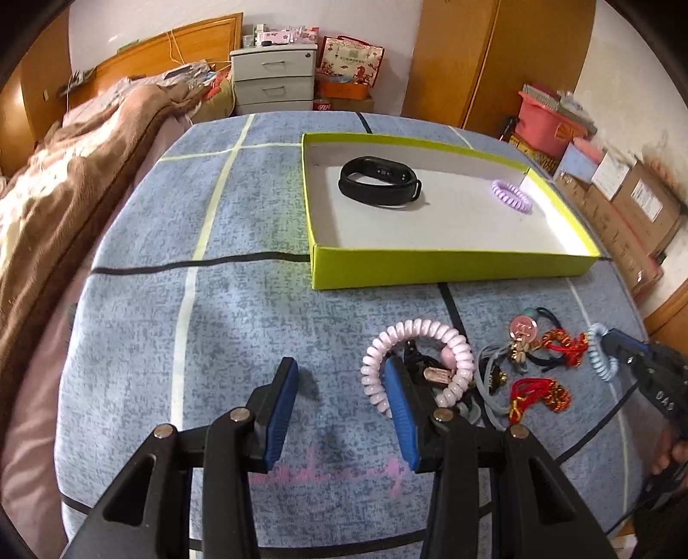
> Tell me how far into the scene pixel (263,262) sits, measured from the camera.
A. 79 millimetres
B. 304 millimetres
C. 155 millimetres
C.
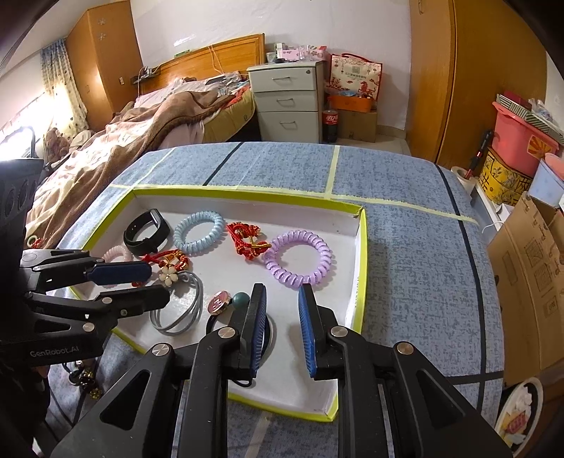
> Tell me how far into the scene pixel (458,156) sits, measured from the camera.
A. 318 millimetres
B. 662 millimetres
B.
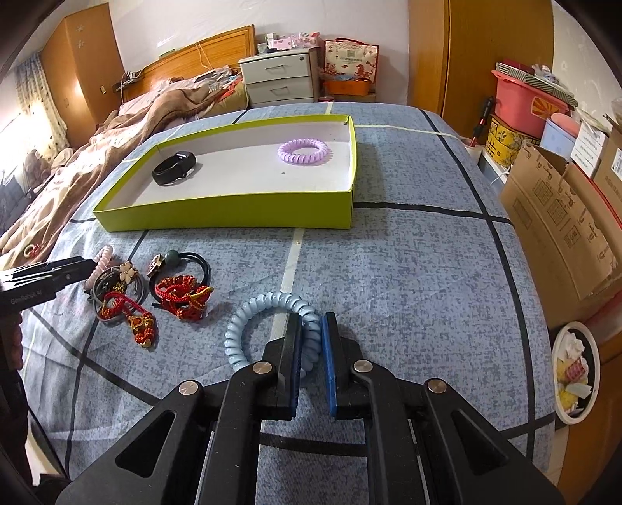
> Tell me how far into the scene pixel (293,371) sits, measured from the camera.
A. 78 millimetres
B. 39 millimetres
A.
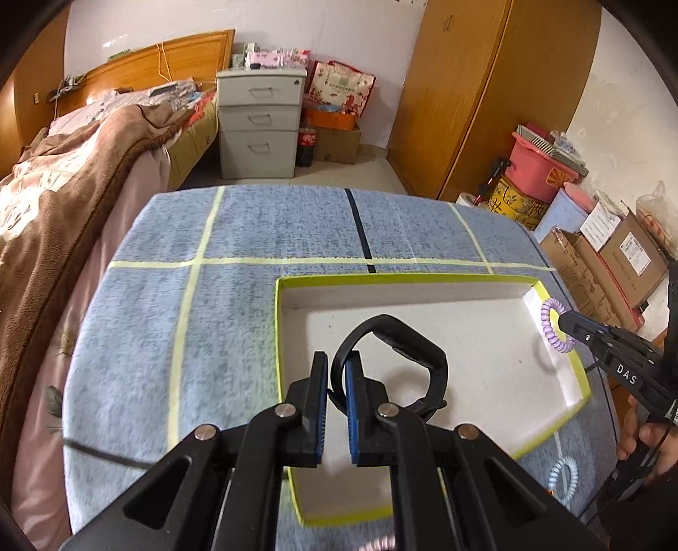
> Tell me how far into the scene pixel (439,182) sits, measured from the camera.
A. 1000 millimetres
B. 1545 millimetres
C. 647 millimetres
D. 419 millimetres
A.
